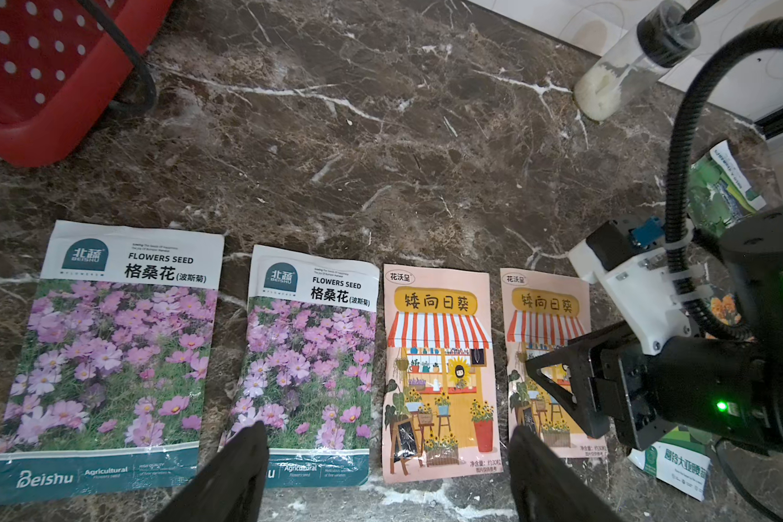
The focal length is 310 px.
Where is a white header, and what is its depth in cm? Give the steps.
Pixel: (92, 252)
Edges: (130, 282), (134, 228)
Span in the image = √((134 - 130)² + (282 - 228)²) = 54 px
True span ≈ 4.0 cm
Distance = focal length × true span / span in the image = 310 × 4.0 / 54 = 23.0 cm
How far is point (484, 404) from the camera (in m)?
0.284
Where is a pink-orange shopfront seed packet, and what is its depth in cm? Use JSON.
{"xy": [440, 429], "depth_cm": 26.6}
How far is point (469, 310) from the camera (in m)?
0.301
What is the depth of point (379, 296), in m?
0.283
